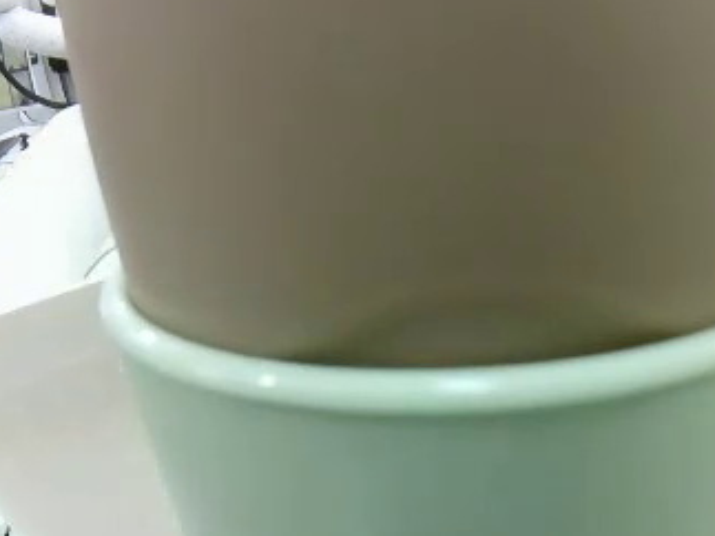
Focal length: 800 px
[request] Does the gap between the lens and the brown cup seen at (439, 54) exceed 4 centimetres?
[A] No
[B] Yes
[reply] B
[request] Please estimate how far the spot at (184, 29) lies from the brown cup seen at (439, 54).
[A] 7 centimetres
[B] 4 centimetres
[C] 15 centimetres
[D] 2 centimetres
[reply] D
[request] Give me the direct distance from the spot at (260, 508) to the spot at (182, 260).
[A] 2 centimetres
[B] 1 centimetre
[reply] A
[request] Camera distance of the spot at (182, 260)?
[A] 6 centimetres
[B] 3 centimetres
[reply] A
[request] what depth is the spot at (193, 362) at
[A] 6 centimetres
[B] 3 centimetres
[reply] A
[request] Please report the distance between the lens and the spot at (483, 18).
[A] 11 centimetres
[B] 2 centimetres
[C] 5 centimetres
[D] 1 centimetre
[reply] C
